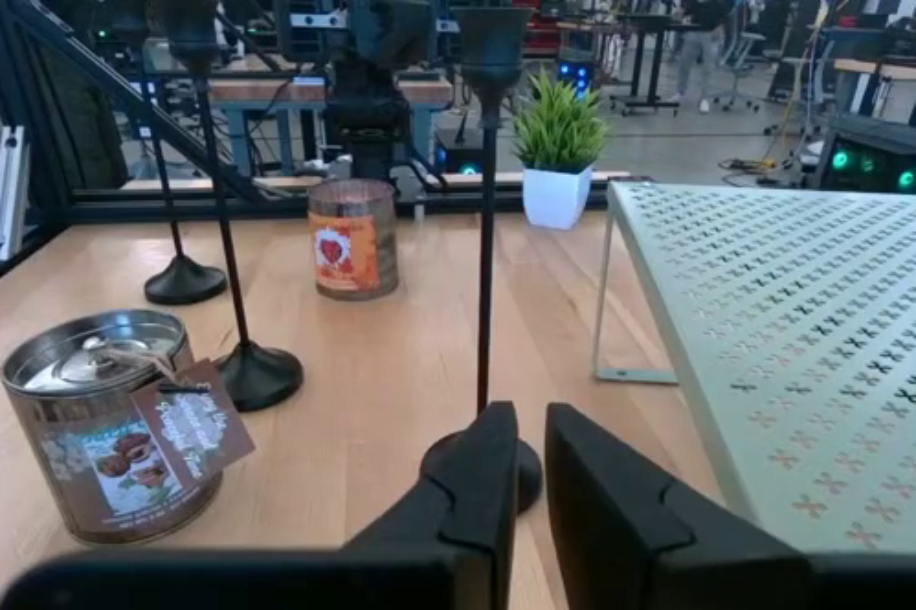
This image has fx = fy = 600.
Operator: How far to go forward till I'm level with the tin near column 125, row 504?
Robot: 5.2in
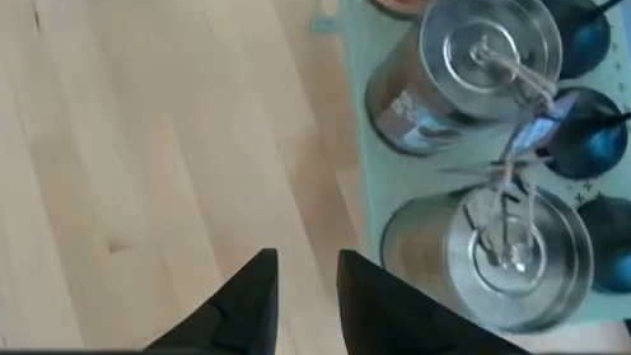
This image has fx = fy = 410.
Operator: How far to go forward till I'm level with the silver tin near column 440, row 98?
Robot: 4.5in
